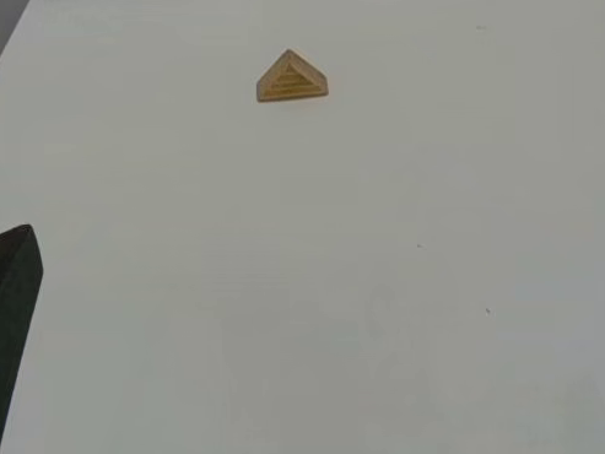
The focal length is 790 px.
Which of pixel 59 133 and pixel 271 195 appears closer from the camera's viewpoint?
pixel 271 195

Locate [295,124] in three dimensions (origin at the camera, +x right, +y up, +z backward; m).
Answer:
(-0.005, 0.065, -0.516)

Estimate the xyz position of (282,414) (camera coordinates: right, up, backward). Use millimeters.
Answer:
(-9, -83, -345)

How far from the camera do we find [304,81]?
53.4cm

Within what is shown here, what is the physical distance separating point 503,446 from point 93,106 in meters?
0.367

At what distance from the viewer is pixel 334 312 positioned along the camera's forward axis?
1.277 feet

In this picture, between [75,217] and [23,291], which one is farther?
[75,217]

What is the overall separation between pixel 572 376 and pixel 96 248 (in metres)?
0.257

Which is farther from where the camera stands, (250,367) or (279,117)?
(279,117)

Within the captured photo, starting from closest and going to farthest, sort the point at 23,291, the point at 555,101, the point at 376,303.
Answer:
the point at 23,291, the point at 376,303, the point at 555,101

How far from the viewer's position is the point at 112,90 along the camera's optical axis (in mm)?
567

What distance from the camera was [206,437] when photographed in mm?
339

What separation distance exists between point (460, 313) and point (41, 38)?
0.425 m

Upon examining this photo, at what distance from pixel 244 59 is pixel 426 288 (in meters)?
0.264

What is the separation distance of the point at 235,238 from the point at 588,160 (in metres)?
0.210

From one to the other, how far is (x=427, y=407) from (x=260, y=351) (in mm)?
83

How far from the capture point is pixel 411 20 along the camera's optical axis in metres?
0.611

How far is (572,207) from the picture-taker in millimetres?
433

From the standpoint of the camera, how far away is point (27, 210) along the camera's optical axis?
46.9cm

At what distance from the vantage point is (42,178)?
0.492 metres

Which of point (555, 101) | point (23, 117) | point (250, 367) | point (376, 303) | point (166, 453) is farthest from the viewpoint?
point (23, 117)

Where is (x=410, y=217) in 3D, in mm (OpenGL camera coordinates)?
(59, 4, -439)

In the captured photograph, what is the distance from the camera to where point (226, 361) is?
371mm
